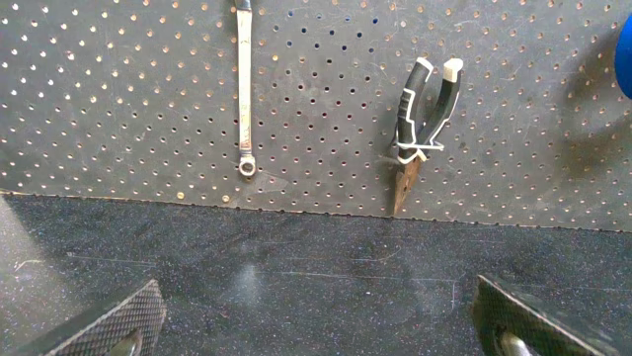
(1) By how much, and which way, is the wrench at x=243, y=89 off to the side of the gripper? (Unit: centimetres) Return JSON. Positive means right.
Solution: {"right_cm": -8.0}
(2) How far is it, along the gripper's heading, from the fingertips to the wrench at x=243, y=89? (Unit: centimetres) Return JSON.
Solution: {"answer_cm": 24.4}
